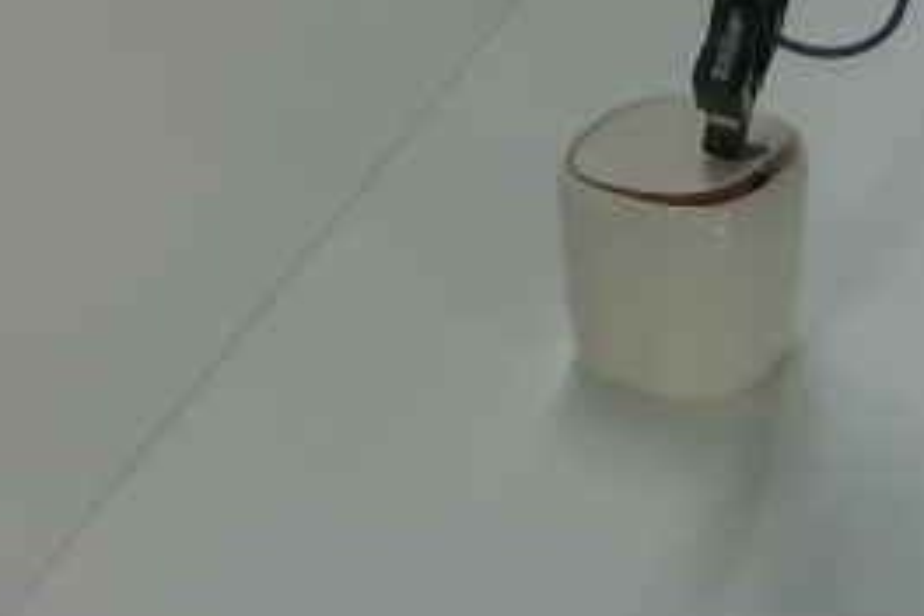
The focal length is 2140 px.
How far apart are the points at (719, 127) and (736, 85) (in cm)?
8.0
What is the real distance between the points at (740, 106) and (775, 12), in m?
0.051
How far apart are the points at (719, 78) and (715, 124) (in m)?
0.079
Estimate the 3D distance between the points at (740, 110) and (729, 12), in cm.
5.7
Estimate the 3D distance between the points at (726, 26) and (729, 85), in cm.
3.1
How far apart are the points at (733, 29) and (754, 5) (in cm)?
1.7
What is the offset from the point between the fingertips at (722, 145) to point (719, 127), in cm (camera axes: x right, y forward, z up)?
-0.5, -2.5, 0.6
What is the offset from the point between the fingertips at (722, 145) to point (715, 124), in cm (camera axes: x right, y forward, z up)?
-0.7, -2.6, 0.8
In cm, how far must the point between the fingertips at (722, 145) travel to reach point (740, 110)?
7.0
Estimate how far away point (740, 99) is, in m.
1.098
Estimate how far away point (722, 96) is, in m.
1.102
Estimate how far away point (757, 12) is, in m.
1.076
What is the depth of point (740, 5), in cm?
107.6
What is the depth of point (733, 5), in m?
1.077
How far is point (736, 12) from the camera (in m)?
1.081
